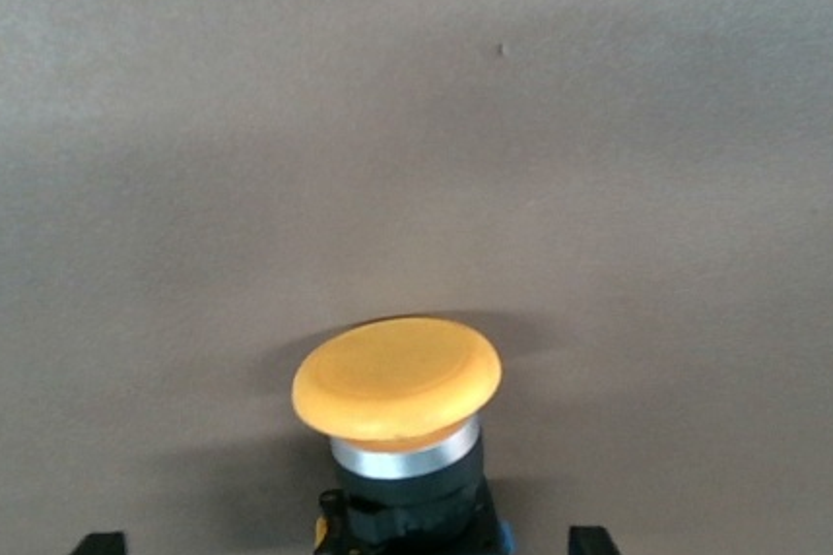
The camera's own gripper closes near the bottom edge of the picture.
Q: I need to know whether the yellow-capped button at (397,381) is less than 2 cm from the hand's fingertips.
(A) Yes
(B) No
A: (B)
